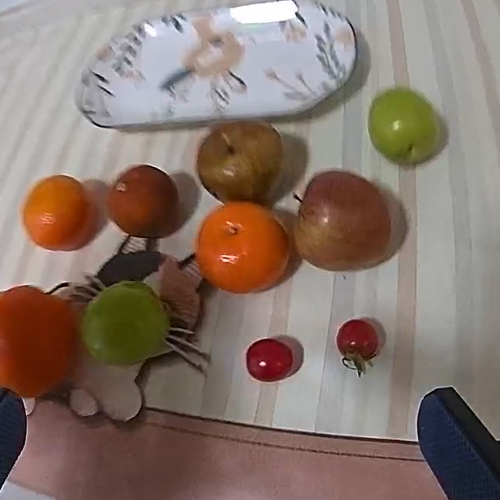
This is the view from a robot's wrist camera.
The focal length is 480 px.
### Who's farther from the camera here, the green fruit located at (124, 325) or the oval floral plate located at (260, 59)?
the oval floral plate

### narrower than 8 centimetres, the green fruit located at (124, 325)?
yes

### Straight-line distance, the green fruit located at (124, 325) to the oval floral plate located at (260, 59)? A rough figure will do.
about 0.28 metres

